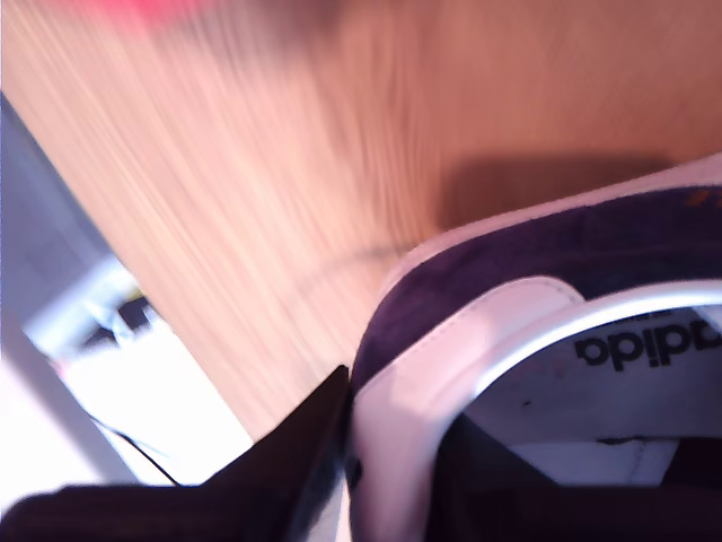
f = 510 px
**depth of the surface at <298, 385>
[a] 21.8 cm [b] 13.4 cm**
a

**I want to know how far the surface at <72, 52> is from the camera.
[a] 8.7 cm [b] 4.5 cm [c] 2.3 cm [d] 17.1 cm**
d

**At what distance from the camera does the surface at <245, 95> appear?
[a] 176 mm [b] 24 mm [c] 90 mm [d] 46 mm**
a

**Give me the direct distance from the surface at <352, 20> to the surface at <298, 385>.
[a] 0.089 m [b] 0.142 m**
b

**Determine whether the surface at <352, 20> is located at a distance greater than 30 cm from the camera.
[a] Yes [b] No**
b

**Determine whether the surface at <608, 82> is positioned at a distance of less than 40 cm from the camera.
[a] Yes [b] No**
a

